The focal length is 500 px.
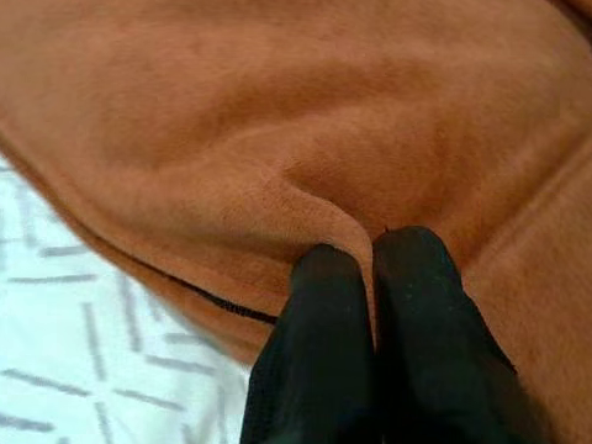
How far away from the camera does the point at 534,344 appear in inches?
3.77

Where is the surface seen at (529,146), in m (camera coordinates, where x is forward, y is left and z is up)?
(0.115, -0.055, 0.018)

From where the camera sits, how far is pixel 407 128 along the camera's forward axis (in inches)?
4.23

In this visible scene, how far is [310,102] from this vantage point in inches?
4.29

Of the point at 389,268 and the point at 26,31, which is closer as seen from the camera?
the point at 389,268

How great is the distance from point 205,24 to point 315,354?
88 millimetres

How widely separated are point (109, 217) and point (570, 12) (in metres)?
0.14

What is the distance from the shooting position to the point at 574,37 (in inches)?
5.48

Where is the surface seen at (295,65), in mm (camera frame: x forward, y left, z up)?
(111, 0, 35)

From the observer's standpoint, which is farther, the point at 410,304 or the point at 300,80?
the point at 300,80

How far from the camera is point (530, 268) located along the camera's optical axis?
4.04 inches

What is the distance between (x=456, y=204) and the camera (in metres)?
0.11

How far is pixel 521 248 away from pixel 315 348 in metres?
0.06

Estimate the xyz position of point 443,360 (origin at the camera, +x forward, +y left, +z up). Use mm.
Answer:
(60, -18, -17)

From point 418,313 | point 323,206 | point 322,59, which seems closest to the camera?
point 418,313

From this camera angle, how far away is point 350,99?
4.30 inches

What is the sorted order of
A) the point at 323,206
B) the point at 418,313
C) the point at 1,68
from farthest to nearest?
1. the point at 1,68
2. the point at 323,206
3. the point at 418,313

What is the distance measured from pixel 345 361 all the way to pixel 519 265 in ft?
0.20

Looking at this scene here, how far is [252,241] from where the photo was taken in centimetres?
9.6

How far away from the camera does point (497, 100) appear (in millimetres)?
117

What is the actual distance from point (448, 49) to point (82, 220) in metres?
0.10

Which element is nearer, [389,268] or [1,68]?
[389,268]
